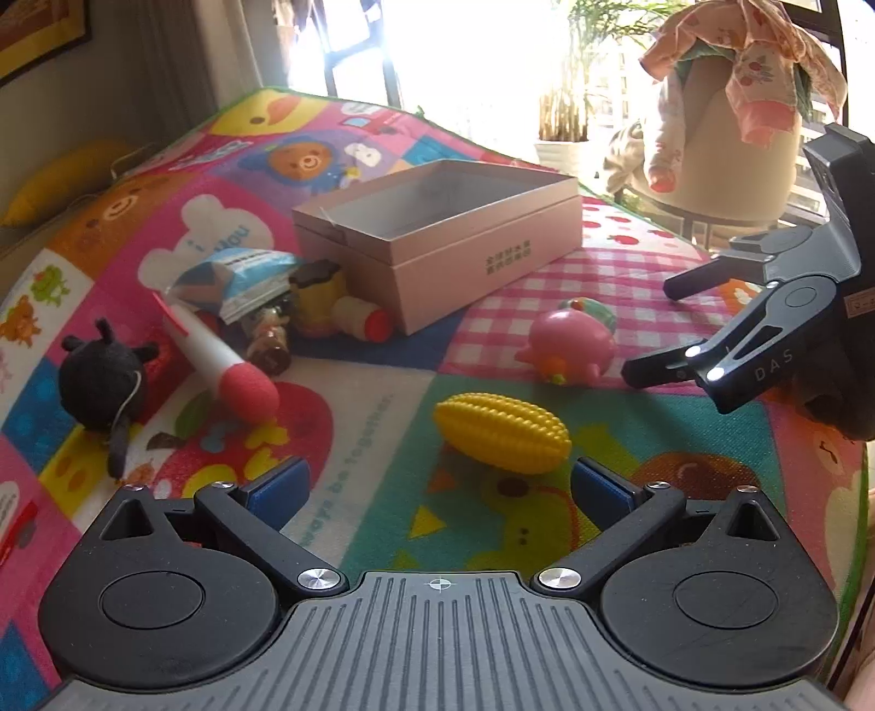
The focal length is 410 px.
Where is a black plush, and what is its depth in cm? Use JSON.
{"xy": [101, 388], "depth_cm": 21.4}
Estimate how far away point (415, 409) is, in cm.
22.3
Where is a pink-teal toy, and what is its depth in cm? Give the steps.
Pixel: (572, 349)
Opposite edges: (550, 382), (587, 314)
Apparent size = sqrt((587 - 550)^2 + (382 - 314)^2) = 77 px
Real size: about 4.1 cm
Distance from the camera = focal length * real size / apparent size = 410 * 4.1 / 77 = 21.8 cm
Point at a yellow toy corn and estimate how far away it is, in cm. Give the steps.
Pixel: (506, 433)
Opposite edges: (492, 465), (511, 398)
Apparent size = sqrt((511 - 492)^2 + (465 - 398)^2) = 70 px
Real size: about 3.0 cm
Distance from the camera = focal length * real size / apparent size = 410 * 3.0 / 70 = 17.6 cm
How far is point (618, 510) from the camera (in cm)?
10.0
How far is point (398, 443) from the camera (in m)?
0.204
